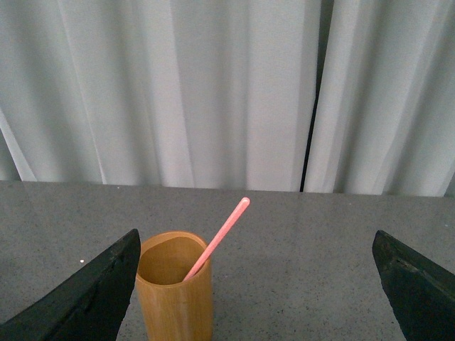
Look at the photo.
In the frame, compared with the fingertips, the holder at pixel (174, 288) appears lower.
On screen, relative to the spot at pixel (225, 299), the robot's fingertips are higher.
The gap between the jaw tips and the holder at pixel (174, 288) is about 189 mm.
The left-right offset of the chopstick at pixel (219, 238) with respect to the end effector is 17 mm to the left.
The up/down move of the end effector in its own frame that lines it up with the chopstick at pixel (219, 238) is 120 mm down.
